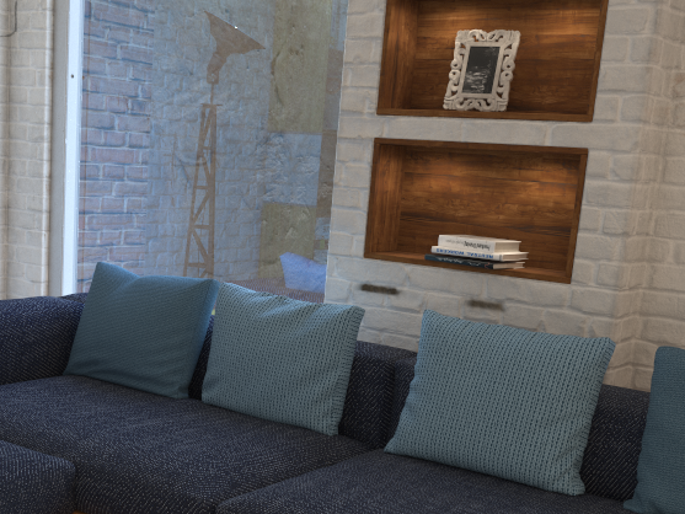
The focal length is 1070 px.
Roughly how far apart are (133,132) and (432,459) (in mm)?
2151

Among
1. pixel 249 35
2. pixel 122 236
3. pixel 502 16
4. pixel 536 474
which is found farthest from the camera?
pixel 122 236

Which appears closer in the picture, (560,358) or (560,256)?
(560,358)

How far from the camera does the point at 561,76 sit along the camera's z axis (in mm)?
3287

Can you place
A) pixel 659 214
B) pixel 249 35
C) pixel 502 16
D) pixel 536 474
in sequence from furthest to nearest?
1. pixel 249 35
2. pixel 502 16
3. pixel 659 214
4. pixel 536 474

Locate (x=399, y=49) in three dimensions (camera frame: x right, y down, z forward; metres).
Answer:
(0.17, -0.63, 3.46)

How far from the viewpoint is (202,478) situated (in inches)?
101

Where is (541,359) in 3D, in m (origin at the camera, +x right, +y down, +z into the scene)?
(0.50, 0.26, 2.72)

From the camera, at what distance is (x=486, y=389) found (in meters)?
2.76

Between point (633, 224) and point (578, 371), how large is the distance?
0.55 metres

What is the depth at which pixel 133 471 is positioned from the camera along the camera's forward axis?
2.63m

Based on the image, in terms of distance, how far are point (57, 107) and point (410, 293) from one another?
194 cm

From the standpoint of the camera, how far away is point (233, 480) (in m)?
2.61

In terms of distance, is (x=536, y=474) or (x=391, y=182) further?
(x=391, y=182)

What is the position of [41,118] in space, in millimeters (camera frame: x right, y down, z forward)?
(-1260, -576, 4511)

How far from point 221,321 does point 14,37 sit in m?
1.98

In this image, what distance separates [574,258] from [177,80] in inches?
72.5

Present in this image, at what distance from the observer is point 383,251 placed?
352 centimetres

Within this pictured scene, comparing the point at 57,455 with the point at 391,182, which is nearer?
the point at 57,455

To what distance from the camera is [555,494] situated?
8.60 feet

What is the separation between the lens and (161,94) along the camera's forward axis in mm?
4267

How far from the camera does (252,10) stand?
4.01m

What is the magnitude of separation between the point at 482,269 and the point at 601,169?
0.44m
